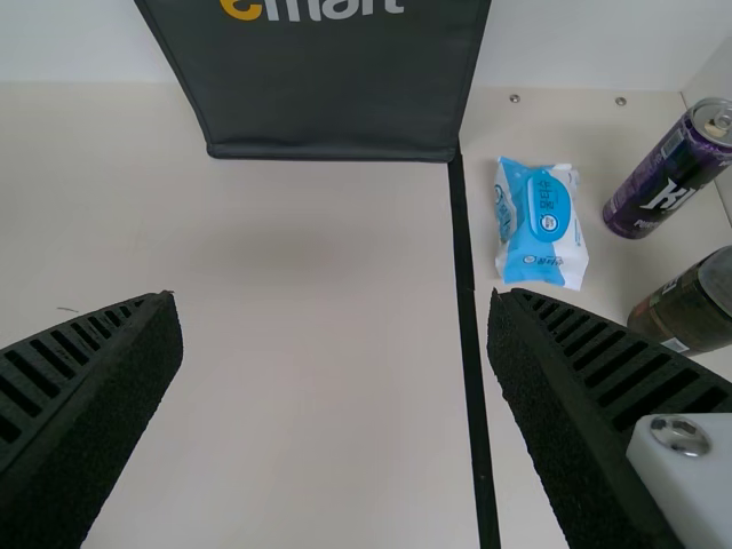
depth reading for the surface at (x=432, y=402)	424 millimeters
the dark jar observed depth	366 millimeters
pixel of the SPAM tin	not visible
